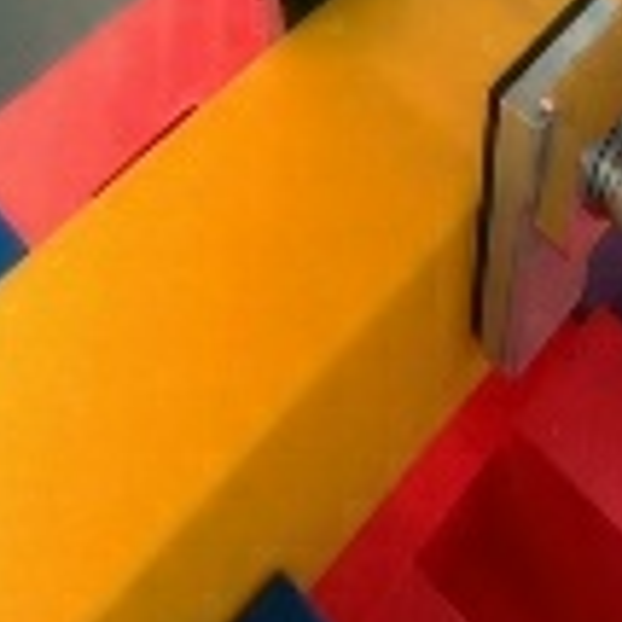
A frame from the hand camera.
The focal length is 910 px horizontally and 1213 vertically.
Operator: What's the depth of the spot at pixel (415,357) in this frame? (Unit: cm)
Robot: I'd estimate 12.6 cm.
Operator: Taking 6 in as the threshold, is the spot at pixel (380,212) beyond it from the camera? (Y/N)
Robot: N
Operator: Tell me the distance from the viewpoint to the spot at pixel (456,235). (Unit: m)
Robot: About 0.119 m from the camera.
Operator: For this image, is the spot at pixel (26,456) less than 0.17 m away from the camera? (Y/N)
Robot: Y
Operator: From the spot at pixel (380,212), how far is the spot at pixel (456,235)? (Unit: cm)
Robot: Straight line: 1.0 cm.
